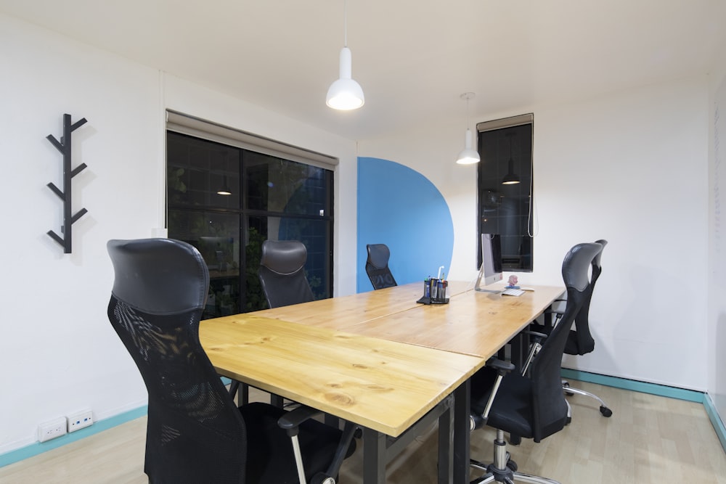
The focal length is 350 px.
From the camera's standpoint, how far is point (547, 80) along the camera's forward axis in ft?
9.82

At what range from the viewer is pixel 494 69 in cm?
280

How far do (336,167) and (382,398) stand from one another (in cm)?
395

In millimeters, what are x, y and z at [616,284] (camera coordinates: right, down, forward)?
(2312, 384, 3199)

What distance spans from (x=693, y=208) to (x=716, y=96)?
2.82ft

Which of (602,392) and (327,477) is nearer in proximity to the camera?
(327,477)

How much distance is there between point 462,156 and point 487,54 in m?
1.00

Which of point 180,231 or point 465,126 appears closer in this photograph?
point 180,231

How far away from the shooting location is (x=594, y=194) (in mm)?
3318

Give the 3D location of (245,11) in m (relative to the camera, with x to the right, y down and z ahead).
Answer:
(-0.70, -1.38, 2.10)

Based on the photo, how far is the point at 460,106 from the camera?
357 cm

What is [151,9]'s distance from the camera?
2070mm

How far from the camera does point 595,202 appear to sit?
3.31 meters

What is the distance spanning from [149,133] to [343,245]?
2552 mm

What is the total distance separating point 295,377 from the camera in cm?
111

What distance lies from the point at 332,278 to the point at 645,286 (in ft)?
10.7

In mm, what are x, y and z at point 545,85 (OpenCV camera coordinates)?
(1615, -1381, 3105)

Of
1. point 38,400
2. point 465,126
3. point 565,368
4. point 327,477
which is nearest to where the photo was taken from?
point 327,477

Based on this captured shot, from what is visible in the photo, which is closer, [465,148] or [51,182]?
[51,182]

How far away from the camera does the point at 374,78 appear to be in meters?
2.94

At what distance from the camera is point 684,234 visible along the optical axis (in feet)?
9.61

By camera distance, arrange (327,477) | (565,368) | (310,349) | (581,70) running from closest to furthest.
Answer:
1. (327,477)
2. (310,349)
3. (581,70)
4. (565,368)

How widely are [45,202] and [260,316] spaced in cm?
160
